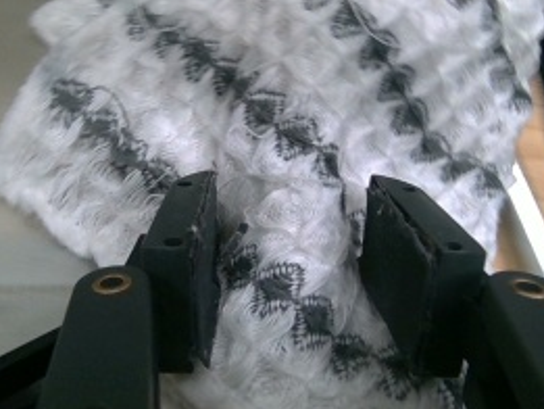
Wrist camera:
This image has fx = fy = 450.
[request] Give me the difference in range between point (361, 299) and point (492, 337), the first being farther. Report lengths in inches. Just the number.
[reply] 1.1
[request] What's the camera's distance to point (15, 9)? Report lengths in inches. Just the number.
[reply] 5.4
[request] Point (26, 391) vs point (23, 272), which is nearer the lens?
[reply] point (26, 391)
[request] Point (369, 339) is how far from the camera? Report lengths in inches. Just the number.
[reply] 3.5
[request] how far away is point (369, 339) from point (23, 272)
Report lengths in inches. Just the number.
[reply] 3.0
[request] does point (386, 205) sit further than 2in away from the lens
[reply] yes
